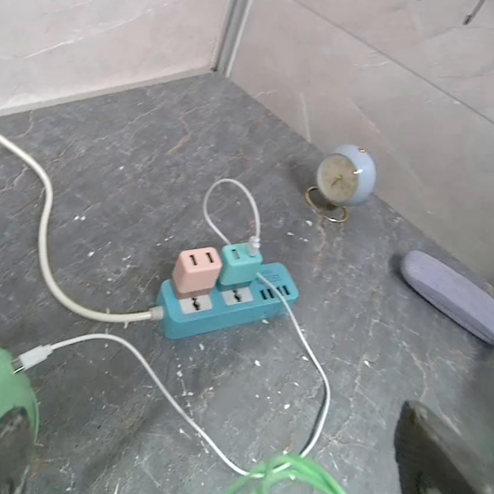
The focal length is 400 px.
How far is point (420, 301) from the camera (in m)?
0.55
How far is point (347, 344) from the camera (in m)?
0.47
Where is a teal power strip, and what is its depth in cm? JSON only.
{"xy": [222, 309], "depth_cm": 41.7}
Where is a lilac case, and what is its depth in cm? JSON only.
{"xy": [456, 296], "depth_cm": 53.9}
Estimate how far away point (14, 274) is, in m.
0.41
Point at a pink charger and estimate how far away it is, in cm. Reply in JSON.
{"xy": [196, 271], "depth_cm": 38.2}
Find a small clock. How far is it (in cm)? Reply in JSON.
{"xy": [345, 173], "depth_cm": 60.0}
